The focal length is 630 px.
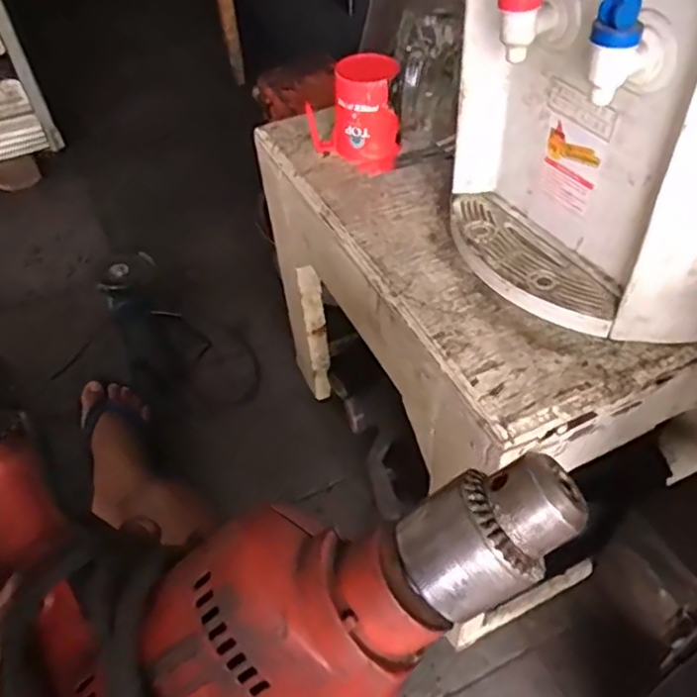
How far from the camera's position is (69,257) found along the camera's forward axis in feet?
3.917

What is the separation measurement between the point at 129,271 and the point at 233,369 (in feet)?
0.814

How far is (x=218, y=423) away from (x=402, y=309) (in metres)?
0.561

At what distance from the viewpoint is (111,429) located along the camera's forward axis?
35.83 inches

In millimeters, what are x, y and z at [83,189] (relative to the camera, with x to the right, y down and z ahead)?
(-588, -353, 1408)

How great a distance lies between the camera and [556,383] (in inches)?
17.84

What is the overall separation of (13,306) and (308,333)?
2.049 feet

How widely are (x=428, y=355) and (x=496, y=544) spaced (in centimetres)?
29.5

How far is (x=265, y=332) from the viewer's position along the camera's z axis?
3.400ft

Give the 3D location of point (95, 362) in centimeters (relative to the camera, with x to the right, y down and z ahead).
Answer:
(-40.0, 2.3, 100.2)

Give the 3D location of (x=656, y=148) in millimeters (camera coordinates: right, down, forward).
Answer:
(200, -130, 412)

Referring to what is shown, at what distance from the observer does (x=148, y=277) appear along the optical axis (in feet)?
3.465

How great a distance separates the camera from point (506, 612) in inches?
28.89

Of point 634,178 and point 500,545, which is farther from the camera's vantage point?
point 634,178

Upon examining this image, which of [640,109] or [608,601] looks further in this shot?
[608,601]

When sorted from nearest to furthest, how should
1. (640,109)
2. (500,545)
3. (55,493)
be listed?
(500,545) < (55,493) < (640,109)

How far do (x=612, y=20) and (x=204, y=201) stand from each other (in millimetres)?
1268

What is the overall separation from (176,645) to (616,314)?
371 mm

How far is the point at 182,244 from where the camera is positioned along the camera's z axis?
1.495m

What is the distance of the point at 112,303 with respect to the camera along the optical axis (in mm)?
1035

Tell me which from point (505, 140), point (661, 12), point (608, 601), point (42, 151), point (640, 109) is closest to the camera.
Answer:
point (661, 12)

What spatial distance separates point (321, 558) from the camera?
8.97 inches

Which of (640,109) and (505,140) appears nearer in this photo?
(640,109)
